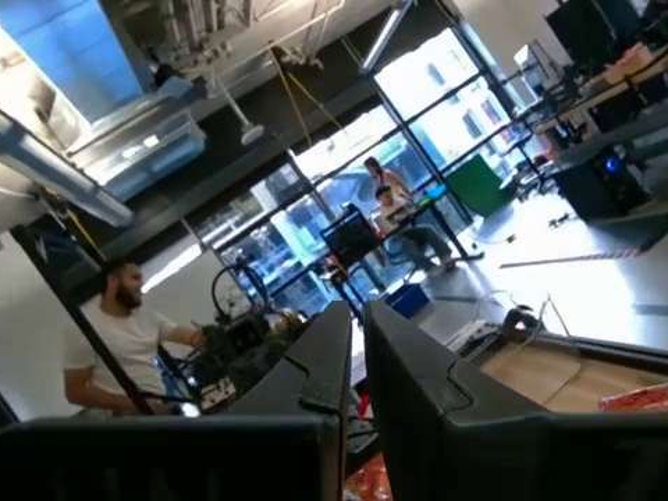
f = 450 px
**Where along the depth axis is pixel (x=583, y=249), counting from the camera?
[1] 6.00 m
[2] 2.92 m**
[2]

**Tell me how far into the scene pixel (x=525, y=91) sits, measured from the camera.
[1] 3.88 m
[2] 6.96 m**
[1]

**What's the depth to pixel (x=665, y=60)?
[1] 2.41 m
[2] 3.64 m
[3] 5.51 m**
[1]

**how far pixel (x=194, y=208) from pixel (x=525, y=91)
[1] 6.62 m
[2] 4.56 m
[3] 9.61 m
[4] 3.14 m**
[4]

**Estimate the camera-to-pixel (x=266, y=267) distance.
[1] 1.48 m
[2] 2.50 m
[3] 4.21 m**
[3]

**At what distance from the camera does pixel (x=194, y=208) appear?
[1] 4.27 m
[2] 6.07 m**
[1]

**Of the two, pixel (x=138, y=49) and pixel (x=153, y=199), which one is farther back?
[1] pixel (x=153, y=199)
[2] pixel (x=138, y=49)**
[1]

